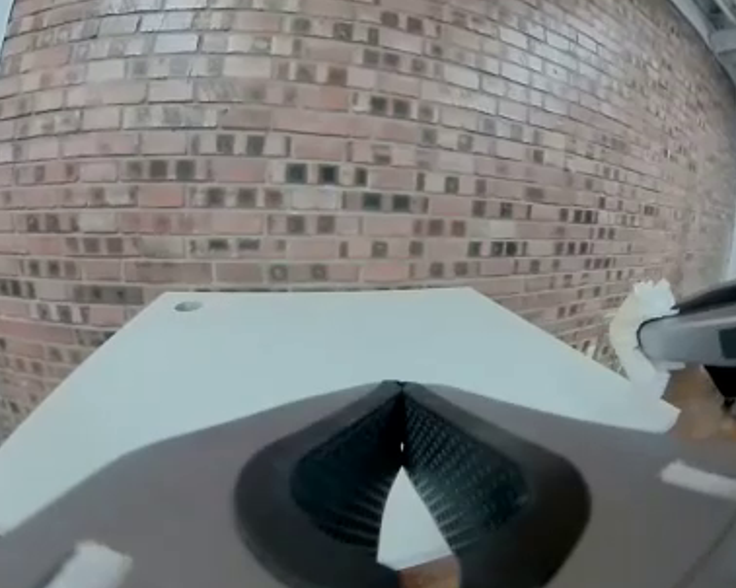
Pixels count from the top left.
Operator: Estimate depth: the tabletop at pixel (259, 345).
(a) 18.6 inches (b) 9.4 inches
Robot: a
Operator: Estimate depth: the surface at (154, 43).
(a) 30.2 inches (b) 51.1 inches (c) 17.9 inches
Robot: c
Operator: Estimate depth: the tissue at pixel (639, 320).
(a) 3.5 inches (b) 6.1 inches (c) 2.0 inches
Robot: b
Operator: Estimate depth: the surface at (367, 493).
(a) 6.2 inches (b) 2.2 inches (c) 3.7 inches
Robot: c
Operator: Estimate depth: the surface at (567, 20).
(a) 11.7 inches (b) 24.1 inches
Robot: b
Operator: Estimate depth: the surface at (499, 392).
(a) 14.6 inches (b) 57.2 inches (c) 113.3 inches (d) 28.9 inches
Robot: a
